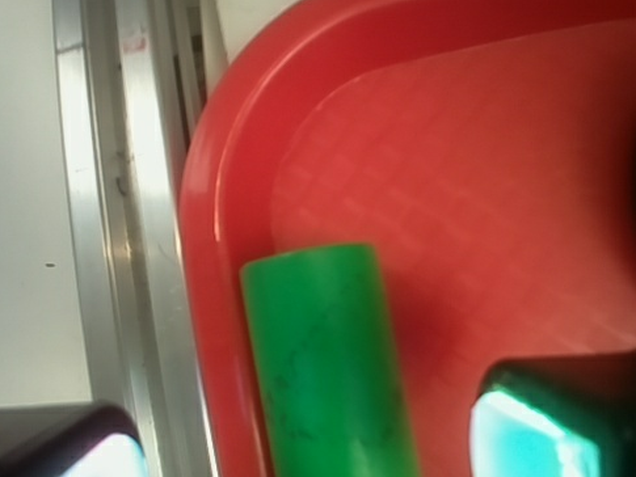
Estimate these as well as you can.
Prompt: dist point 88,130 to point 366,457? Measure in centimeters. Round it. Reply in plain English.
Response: The distance from point 88,130 to point 366,457 is 11 cm.

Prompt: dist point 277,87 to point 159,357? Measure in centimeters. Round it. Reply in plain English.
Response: The distance from point 277,87 to point 159,357 is 7 cm.

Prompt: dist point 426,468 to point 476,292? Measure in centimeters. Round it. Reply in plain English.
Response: The distance from point 426,468 to point 476,292 is 4 cm.

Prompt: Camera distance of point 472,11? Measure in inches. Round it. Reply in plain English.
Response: Point 472,11 has a depth from the camera of 4 in.

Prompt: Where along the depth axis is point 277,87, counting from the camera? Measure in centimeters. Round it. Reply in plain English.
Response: Along the camera's viewing axis, point 277,87 is 11 cm out.

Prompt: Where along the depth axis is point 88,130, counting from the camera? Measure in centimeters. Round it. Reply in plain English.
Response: The z-distance from the camera to point 88,130 is 12 cm.

